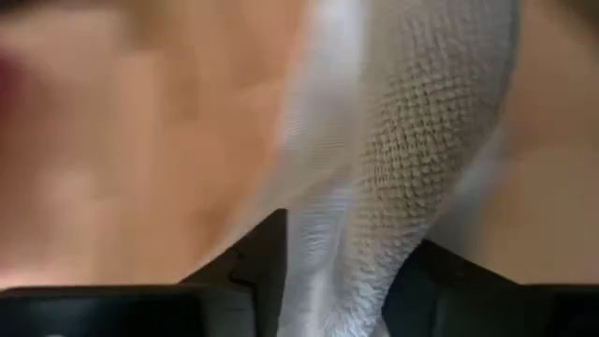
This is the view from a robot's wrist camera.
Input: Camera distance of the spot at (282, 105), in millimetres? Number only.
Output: 210
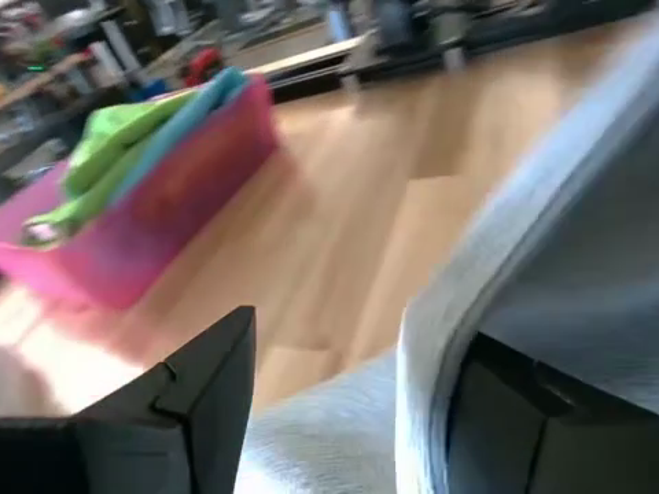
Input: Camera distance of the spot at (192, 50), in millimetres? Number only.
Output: 3804
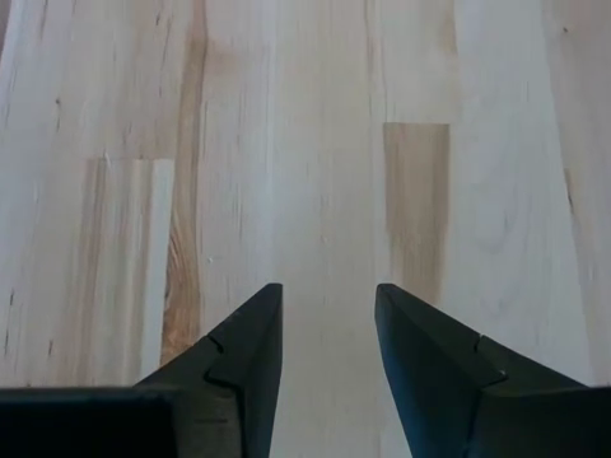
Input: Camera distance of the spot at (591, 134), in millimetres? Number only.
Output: 191
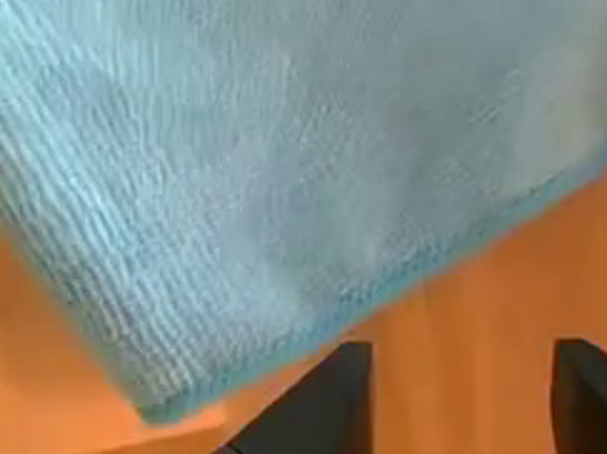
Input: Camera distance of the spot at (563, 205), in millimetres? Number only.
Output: 164
